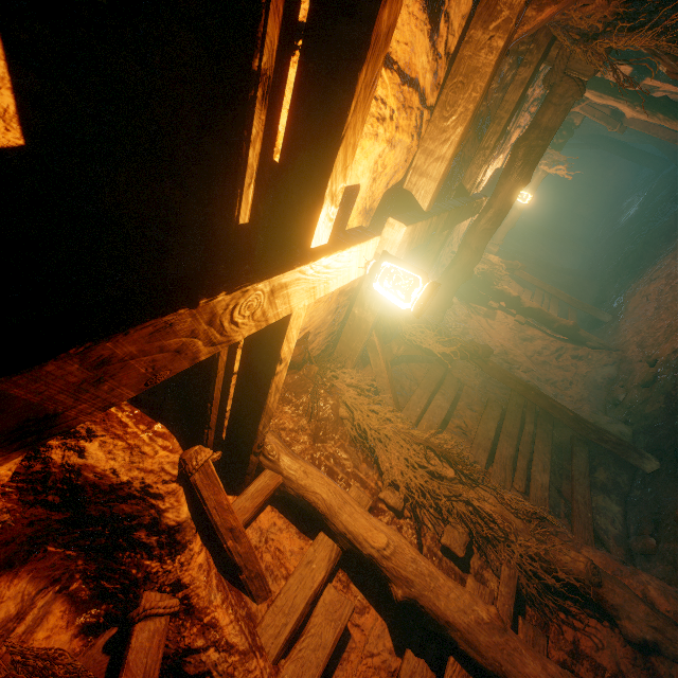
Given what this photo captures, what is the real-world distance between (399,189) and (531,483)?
12.6 ft

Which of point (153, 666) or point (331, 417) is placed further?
point (331, 417)

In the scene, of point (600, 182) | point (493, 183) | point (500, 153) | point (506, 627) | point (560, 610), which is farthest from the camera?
point (600, 182)

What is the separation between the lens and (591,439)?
5.18m

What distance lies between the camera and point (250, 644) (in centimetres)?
218

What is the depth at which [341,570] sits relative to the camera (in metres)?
2.96

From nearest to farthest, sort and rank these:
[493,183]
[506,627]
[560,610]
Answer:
[506,627] < [560,610] < [493,183]

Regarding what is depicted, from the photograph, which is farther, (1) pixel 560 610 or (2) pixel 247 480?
(1) pixel 560 610

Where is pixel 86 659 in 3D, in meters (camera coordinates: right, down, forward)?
(-1.38, 1.75, 1.86)

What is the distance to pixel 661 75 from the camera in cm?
573

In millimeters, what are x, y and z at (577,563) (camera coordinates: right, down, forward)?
(2198, 2062, 3119)

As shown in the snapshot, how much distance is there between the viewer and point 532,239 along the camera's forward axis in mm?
16953

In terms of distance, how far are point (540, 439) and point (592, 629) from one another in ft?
7.37

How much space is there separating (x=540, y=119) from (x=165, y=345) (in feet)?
16.7

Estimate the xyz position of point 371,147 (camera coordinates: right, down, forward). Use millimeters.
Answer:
(203, -1203, 2133)

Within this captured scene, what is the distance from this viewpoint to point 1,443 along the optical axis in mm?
771

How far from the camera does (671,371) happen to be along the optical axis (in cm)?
566

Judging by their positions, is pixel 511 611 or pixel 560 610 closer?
pixel 511 611

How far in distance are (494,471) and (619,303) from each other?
28.4 ft

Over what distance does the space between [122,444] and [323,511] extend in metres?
1.77

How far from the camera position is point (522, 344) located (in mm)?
7910

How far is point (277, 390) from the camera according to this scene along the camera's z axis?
2289 millimetres

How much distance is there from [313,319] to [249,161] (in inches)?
77.5
